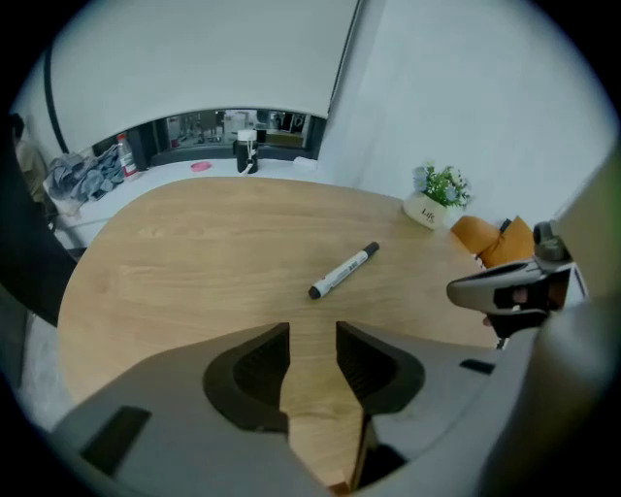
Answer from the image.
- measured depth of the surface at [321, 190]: 0.356 metres
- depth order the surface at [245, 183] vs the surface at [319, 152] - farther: the surface at [319, 152]
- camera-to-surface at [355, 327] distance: 0.085 metres
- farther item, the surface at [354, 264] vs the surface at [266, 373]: the surface at [354, 264]
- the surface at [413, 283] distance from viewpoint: 0.208 metres
